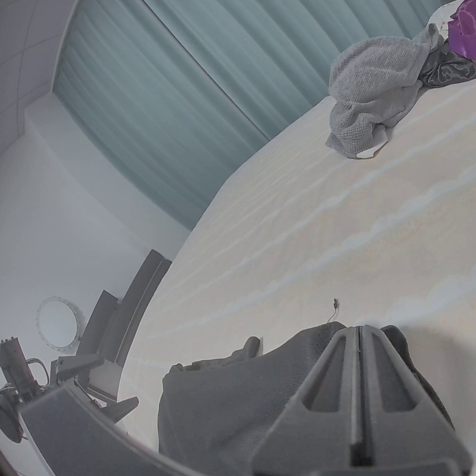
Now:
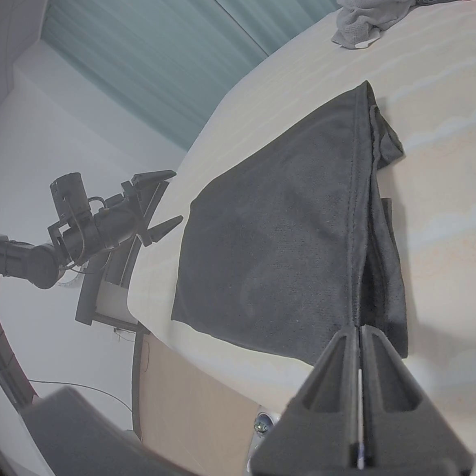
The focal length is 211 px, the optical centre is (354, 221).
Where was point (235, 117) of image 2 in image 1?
[225, 224]
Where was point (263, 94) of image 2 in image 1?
[253, 202]
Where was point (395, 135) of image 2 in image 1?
[455, 419]
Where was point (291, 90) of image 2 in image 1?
[280, 212]
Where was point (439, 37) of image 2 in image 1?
out of view
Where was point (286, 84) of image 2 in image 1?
[276, 197]
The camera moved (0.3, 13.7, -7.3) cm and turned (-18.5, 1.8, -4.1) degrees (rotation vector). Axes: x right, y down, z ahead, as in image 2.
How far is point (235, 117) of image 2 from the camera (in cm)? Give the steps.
Match in image 1: (225, 224)
Lens distortion: too large to triangulate
Depth by eye ≈ 55.9 cm
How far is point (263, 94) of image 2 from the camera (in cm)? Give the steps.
Match in image 1: (253, 202)
Lens distortion: too large to triangulate
Depth by eye ≈ 49.8 cm
